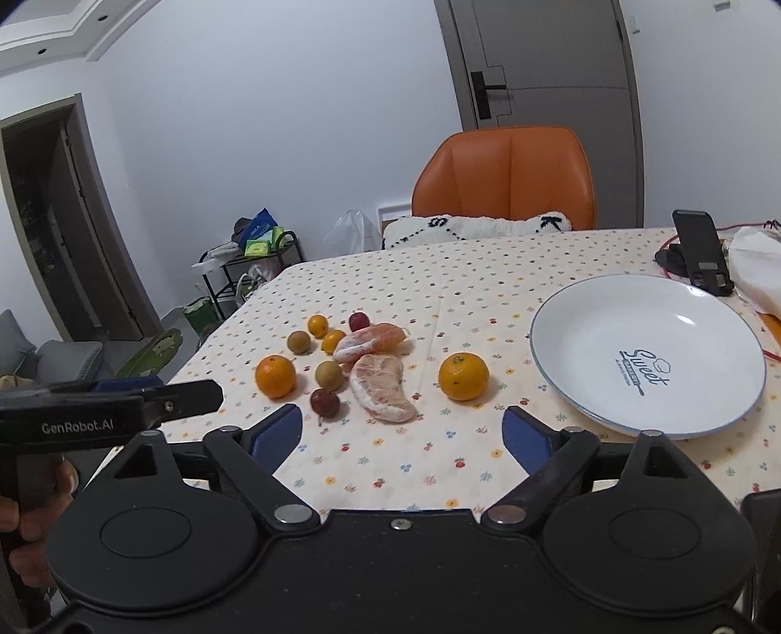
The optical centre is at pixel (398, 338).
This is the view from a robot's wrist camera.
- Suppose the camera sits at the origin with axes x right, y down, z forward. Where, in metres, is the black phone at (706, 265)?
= (0.362, -0.069, 0.318)
